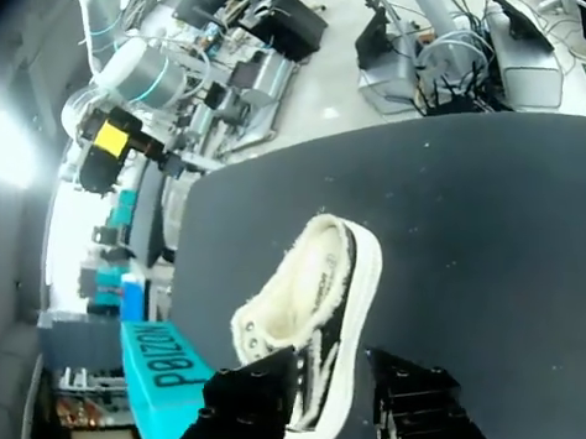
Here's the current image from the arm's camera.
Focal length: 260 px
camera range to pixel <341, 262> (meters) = 0.203
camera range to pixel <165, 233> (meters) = 1.237
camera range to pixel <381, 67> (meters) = 0.857
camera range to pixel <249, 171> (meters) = 0.474
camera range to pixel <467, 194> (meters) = 0.186
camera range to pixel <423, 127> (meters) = 0.233
